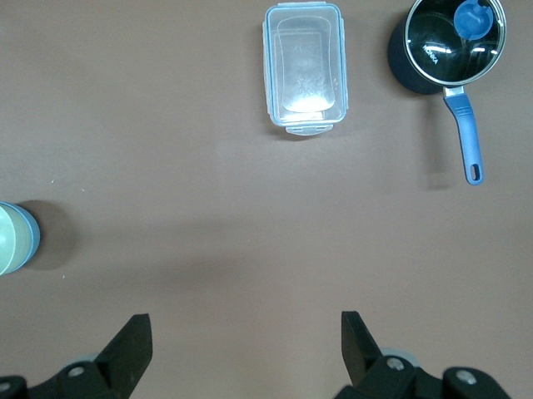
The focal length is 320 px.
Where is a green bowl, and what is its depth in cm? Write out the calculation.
Pixel: (7, 237)
Edge pixels: (20, 206), (20, 267)
Span in the image = 267 - 206 = 61 px
Real span ≈ 11.0 cm
Distance = focal length * real span / span in the image = 320 * 11.0 / 61 = 57.7 cm
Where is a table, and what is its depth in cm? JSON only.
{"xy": [246, 337], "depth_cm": 65.0}
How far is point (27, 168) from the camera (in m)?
0.613
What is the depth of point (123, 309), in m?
0.639
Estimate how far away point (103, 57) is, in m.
0.600
